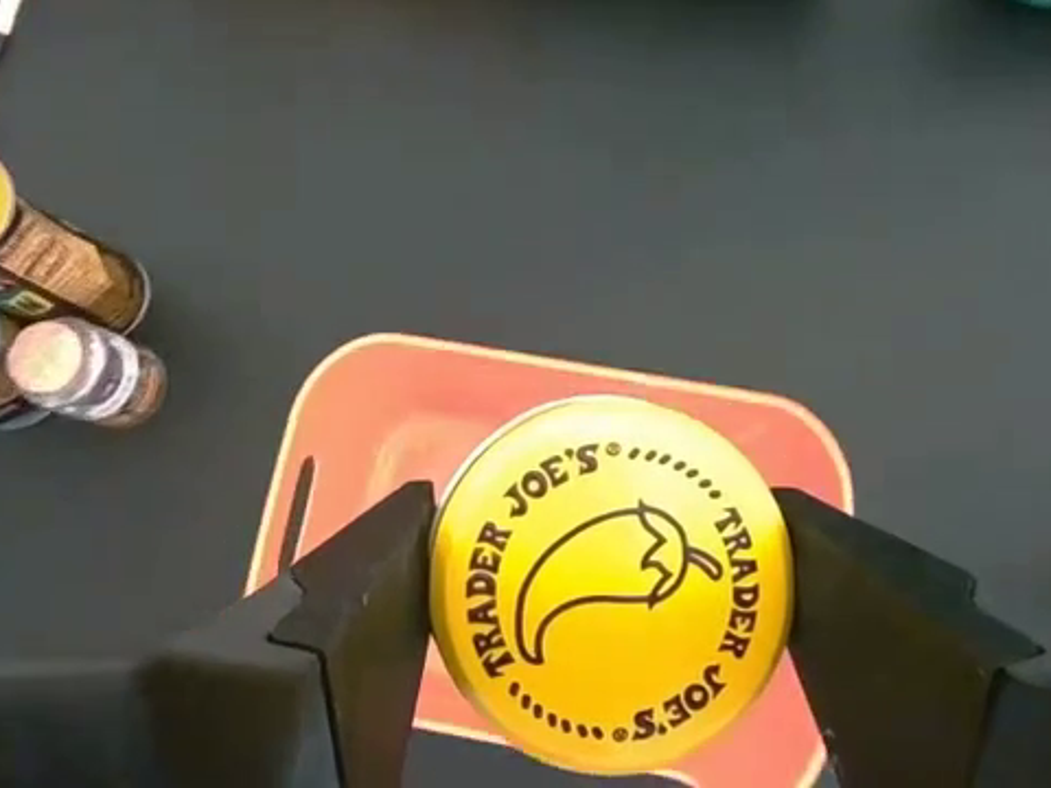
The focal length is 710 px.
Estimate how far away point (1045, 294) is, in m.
0.348
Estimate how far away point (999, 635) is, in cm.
6.3
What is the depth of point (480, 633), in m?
0.090
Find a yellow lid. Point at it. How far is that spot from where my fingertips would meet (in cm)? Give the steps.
Where the fingertips would meet: pixel (612, 517), depth ≈ 10.9 cm
Yellow lid: pixel (611, 572), depth ≈ 9.0 cm
Ahead = object depth − fingertip depth = 9.0 − 10.9 = -1.9 cm
Right of the fingertips ≈ -0.2 cm
Down from the fingertips ≈ 0.4 cm
Total distance = √(ahead² + right² + down²) = √((-1.9)² + (-0.2)² + 0.4²) = 2.0 cm
